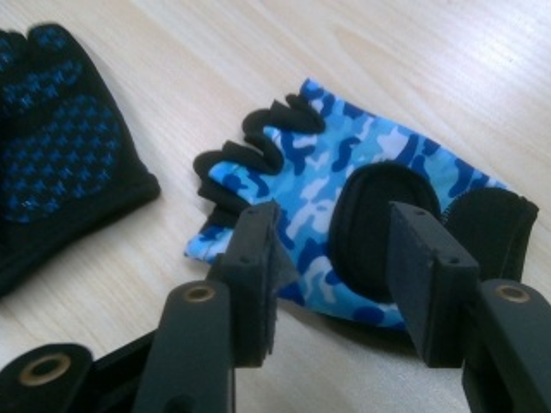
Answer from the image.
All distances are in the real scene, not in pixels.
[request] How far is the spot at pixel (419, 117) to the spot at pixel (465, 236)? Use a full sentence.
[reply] A straight line from the spot at pixel (419, 117) to the spot at pixel (465, 236) would be 0.068 metres long.
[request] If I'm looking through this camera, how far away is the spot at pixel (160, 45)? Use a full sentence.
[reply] The distance from the camera to the spot at pixel (160, 45) is 0.181 metres.
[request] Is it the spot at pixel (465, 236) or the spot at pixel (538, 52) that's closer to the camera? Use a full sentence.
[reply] Of the spot at pixel (465, 236) and the spot at pixel (538, 52), the lower depth value goes to the spot at pixel (465, 236).
